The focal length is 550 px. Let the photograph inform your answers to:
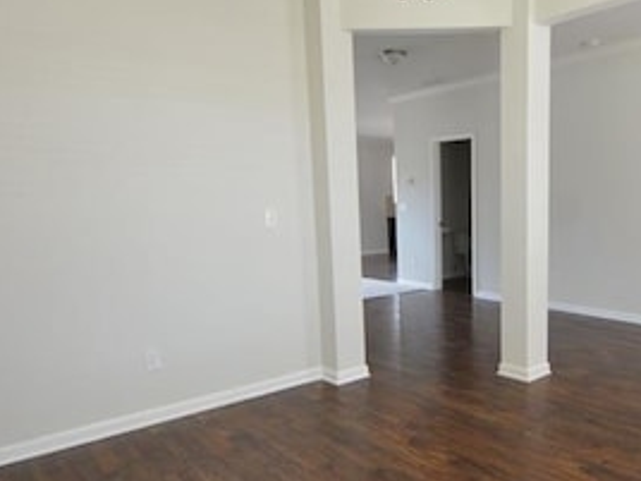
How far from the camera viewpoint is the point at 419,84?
7167mm

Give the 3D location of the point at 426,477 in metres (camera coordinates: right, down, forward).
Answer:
(0.53, 1.12, 2.50)

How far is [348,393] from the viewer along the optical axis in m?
3.75

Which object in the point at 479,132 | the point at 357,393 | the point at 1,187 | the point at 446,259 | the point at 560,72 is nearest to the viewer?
the point at 1,187

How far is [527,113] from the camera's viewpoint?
356 cm

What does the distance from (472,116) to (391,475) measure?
17.3 ft

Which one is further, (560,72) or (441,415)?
(560,72)

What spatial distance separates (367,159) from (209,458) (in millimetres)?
10103

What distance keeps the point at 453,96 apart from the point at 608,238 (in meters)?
2.86

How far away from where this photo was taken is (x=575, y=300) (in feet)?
18.7

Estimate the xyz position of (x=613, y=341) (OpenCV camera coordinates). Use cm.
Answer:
(266, 90, 445)

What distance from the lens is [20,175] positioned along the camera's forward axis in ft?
10.5

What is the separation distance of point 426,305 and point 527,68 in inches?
142

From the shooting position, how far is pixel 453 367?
13.5ft

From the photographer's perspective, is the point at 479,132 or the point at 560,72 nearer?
the point at 560,72

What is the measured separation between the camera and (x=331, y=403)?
3597 millimetres

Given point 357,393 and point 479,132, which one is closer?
point 357,393

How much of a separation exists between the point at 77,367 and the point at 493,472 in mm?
2279

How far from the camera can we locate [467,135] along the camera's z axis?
6.90 m

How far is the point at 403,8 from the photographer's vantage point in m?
3.73

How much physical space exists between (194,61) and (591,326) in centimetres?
414

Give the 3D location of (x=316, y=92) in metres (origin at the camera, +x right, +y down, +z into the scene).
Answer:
(0.06, -0.99, 3.92)

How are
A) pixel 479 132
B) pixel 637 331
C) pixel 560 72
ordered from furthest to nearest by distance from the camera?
pixel 479 132 → pixel 560 72 → pixel 637 331
